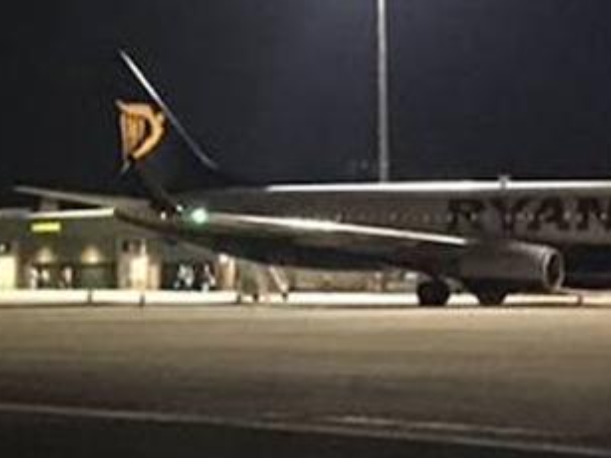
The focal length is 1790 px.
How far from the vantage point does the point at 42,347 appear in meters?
36.0

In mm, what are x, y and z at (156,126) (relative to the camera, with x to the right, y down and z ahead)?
(-5995, -4119, 72138)

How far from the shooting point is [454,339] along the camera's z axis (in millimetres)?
36930

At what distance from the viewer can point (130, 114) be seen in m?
73.1

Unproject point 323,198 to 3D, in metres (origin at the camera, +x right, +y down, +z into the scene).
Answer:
(0.65, -1.11, 64.62)

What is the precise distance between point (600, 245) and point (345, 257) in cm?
943

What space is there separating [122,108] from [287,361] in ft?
144

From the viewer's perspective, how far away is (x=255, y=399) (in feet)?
76.3

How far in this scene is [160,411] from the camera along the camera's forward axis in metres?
21.8

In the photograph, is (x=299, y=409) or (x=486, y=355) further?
(x=486, y=355)

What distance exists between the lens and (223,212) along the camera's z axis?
66.5 m

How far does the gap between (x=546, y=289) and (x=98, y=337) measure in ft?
70.9

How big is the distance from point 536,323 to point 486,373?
17.7 metres

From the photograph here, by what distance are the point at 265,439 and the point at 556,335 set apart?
2082 centimetres

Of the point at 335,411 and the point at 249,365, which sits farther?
the point at 249,365

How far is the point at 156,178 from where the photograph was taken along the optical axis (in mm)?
71160

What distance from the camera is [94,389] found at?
25239 mm

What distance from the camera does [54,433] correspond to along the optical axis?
19574 mm

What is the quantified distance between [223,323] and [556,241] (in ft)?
49.6

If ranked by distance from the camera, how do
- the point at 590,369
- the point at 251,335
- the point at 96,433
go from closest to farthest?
the point at 96,433 < the point at 590,369 < the point at 251,335

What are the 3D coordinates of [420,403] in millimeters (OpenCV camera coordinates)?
(1440, 2171, 22341)

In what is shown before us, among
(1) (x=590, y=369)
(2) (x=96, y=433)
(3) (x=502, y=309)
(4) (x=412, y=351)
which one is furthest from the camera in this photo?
(3) (x=502, y=309)

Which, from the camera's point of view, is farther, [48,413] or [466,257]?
[466,257]
